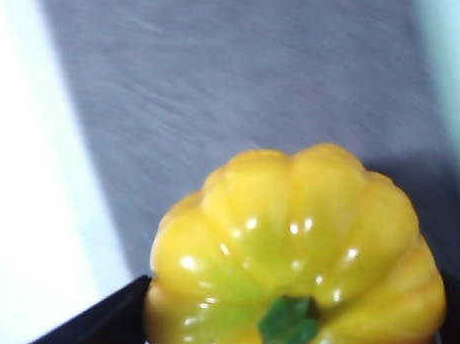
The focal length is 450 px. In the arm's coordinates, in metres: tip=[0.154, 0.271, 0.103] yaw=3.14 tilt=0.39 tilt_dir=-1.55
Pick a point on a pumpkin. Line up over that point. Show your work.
Pumpkin: at (295, 283)
Going straight down, the gripper lands at: (295, 288)
Error right in the image ≈ -0.001 m
Error up in the image ≈ 0.008 m
Image right, in the arm's axes = (cos(yaw), sin(yaw)) = (cos(3.14), sin(3.14)) = (-1.000, 0.002)
Image up, in the arm's axes = (-sin(yaw), cos(yaw)) = (-0.002, -1.000)
Move = error right × image right + error up × image up = -0.001 × (-1.000, 0.002) + 0.008 × (-0.002, -1.000) = (0.001, -0.008) m
New position = tip + move = (0.154, 0.271) + (0.001, -0.008) = (0.155, 0.263) m
Distance to move = √(0.001² + (-0.008)²) = 0.008 m
Lined up before moving (within 0.02 m)? 0.008 < 0.02, so yes
